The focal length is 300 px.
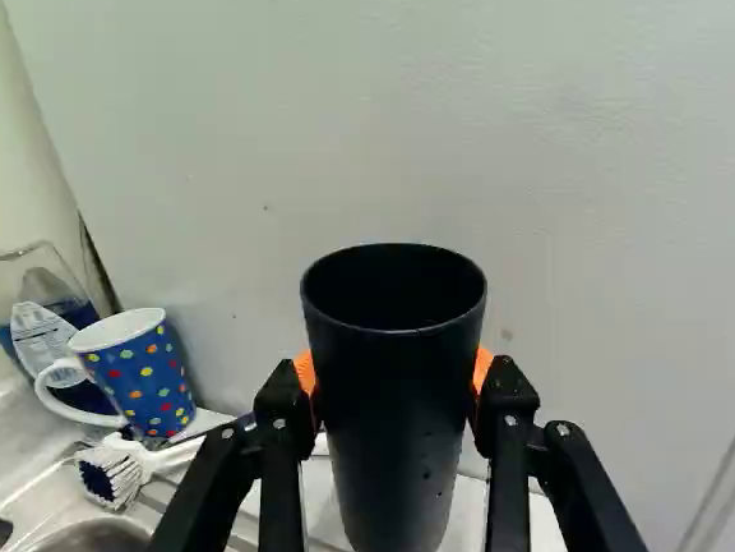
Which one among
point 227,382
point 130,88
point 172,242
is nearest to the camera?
point 130,88

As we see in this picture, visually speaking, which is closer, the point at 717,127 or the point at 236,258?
the point at 717,127

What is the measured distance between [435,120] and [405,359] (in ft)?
0.514

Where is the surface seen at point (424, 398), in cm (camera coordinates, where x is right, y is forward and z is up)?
(2.1, 10.7, -4.4)

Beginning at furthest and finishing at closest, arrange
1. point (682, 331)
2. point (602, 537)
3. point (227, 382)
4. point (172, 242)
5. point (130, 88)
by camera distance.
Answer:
point (227, 382)
point (172, 242)
point (130, 88)
point (682, 331)
point (602, 537)

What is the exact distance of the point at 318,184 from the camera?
0.239m

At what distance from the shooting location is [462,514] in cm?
25.1

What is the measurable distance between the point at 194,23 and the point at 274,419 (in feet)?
0.927

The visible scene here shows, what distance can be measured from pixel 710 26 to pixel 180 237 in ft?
1.339

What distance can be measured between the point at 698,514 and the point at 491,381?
266 millimetres

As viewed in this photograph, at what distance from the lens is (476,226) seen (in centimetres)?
20.0

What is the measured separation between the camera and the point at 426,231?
0.216 metres

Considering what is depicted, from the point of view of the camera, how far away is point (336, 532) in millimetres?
251

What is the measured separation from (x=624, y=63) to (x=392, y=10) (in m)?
0.129

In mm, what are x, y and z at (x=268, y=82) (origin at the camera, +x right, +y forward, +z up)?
(-69, 228, 137)

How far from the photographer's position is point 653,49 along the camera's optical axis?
0.449ft

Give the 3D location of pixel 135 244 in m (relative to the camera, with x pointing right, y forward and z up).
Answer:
(-0.257, 0.362, 0.034)

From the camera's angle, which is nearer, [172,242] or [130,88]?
[130,88]

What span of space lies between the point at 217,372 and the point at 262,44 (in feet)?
1.123

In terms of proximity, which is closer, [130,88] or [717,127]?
[717,127]

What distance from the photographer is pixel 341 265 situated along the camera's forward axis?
0.514 feet

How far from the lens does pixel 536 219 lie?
183 millimetres

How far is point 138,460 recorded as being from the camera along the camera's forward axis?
0.306 m
